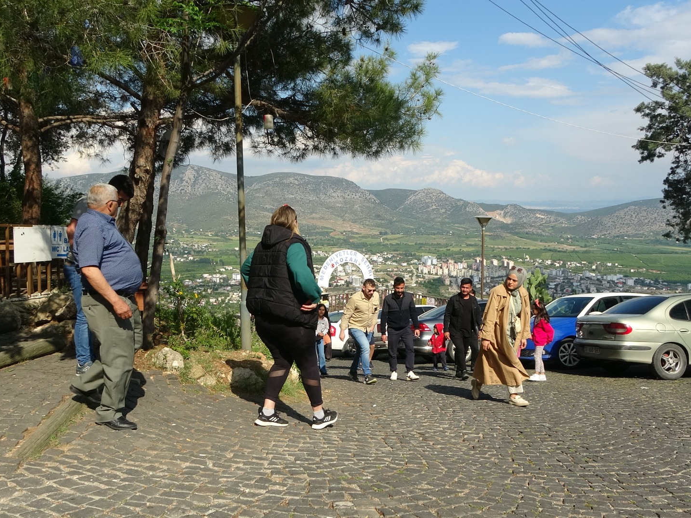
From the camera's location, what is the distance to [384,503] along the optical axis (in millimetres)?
4398

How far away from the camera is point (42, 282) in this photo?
11.8m

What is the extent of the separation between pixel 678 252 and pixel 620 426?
78.9m

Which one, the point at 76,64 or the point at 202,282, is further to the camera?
the point at 202,282

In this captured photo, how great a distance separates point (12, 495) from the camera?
13.2 feet

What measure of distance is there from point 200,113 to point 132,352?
6973 mm

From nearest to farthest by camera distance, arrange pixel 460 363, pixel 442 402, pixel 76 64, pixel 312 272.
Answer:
pixel 312 272 < pixel 76 64 < pixel 442 402 < pixel 460 363

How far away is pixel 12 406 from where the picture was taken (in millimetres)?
5519

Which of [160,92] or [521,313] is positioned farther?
[521,313]

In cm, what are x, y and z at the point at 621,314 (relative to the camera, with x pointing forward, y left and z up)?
(1160, -467, -94)

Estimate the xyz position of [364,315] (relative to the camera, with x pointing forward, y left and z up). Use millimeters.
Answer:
(10777, -297, -879)

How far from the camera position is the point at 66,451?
4.82 metres

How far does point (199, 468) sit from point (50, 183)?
59.7 feet

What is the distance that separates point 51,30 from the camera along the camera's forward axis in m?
6.98

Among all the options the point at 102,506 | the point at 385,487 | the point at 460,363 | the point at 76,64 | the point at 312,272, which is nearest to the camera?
the point at 102,506

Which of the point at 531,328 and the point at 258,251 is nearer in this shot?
the point at 258,251

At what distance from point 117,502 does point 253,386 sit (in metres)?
3.86

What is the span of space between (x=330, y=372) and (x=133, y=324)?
7334 mm

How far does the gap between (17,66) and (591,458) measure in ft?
21.9

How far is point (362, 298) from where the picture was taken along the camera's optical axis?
1089 centimetres

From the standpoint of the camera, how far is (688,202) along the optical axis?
25.6 metres

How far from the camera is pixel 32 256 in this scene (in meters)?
10.4

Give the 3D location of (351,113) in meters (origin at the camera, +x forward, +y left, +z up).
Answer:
(10.05, -0.09, 2.11)
